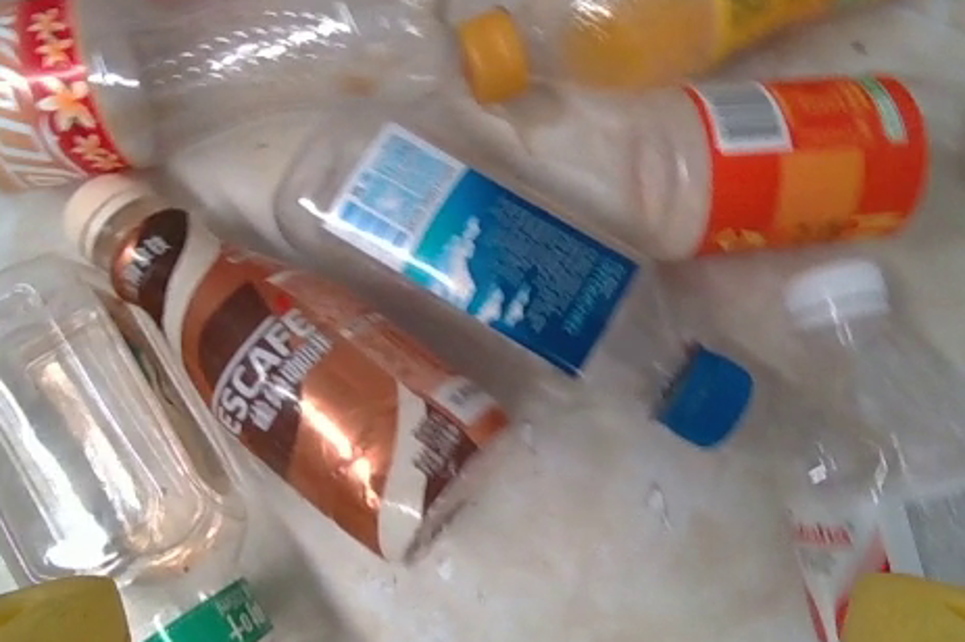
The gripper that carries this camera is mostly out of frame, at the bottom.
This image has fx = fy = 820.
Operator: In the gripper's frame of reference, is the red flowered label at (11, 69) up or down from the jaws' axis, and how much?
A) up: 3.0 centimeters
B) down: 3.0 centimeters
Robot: A
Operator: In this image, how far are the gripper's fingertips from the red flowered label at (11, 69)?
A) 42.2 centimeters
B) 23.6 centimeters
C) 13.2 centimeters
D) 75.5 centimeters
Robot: B
